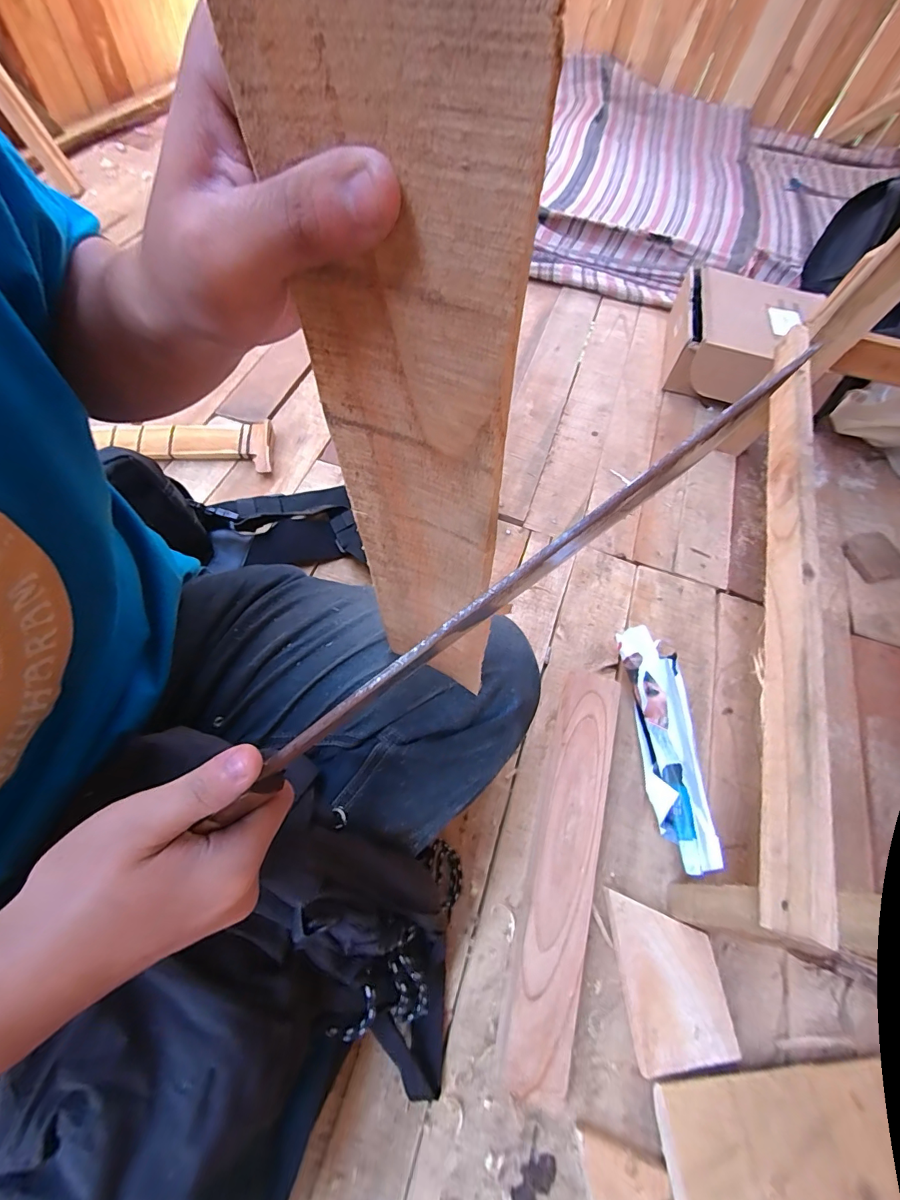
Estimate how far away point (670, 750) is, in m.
0.476
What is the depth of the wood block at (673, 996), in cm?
41.6
